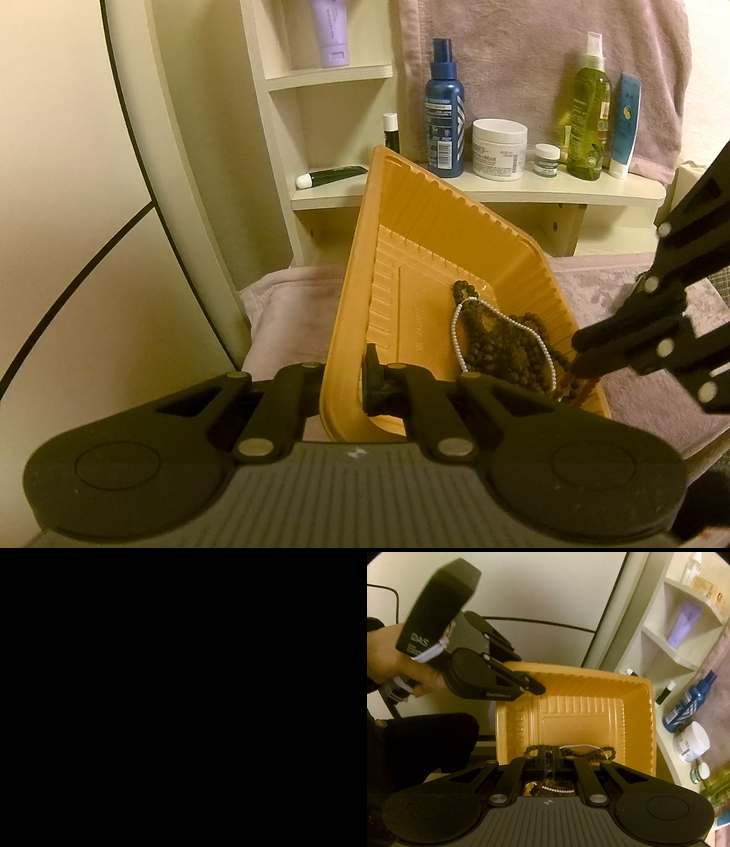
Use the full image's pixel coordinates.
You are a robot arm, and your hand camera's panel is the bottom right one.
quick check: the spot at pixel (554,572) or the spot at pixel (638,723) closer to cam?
The spot at pixel (638,723)
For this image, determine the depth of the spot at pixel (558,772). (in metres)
~0.088 meters
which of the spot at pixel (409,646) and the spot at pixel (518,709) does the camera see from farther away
The spot at pixel (518,709)
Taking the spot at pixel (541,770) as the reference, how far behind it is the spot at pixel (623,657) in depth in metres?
~0.263 meters
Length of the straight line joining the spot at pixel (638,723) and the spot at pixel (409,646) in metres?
~0.340 meters
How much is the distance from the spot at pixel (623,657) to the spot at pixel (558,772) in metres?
~0.347 meters
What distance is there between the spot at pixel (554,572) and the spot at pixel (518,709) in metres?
~0.387 meters
